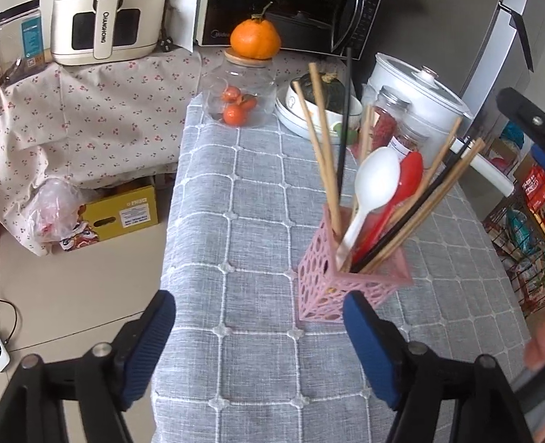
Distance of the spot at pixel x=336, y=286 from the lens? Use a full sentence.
From where the picture was taken, the spot at pixel x=336, y=286 is about 20.6 centimeters away.
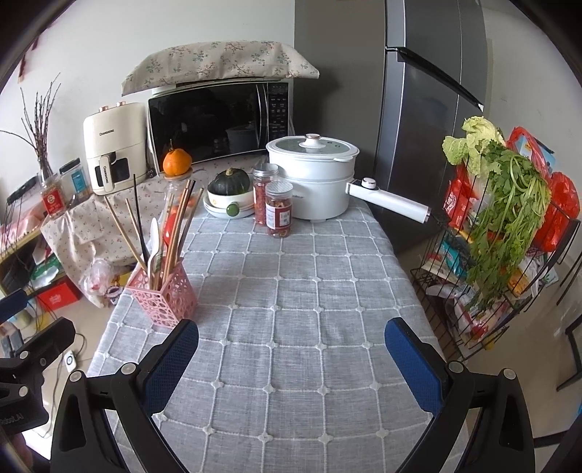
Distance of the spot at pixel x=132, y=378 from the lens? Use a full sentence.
From where the picture was taken, the spot at pixel x=132, y=378 is about 5.6 centimeters away.
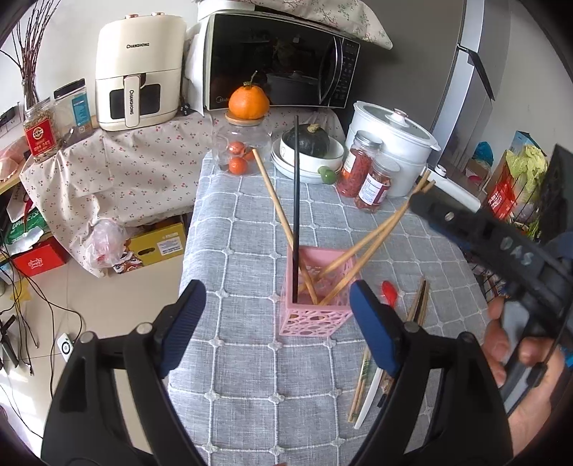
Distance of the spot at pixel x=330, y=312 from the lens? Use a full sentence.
From where the picture was taken, the spot at pixel x=330, y=312 is about 20.1 centimeters away.
